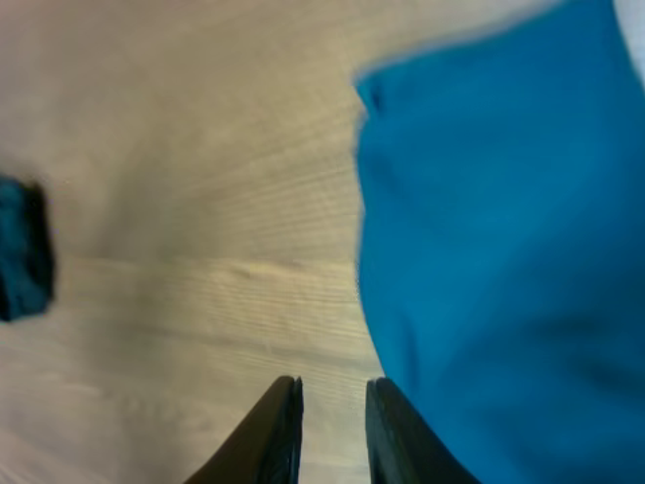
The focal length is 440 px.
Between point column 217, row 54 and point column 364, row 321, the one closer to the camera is point column 364, row 321.
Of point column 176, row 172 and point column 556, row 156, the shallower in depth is point column 556, row 156.
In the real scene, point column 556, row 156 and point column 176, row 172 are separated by 33.8 cm, point to point.
